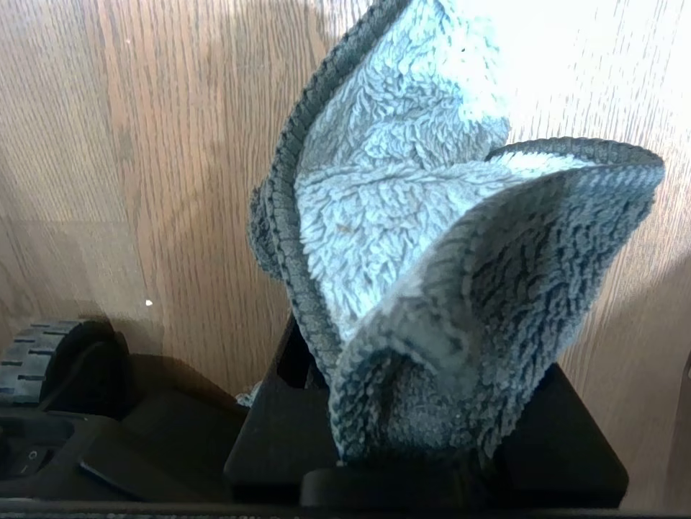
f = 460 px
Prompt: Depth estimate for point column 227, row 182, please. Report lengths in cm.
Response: 46.0 centimeters.

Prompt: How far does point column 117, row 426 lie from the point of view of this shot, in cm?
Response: 37.4 centimeters.

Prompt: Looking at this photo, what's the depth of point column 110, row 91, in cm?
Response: 43.2 centimeters.

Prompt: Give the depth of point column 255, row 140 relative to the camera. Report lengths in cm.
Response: 44.1 centimeters.

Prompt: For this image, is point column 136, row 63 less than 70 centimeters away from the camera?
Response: Yes.

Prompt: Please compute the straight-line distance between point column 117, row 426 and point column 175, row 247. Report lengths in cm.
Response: 18.8 centimeters.

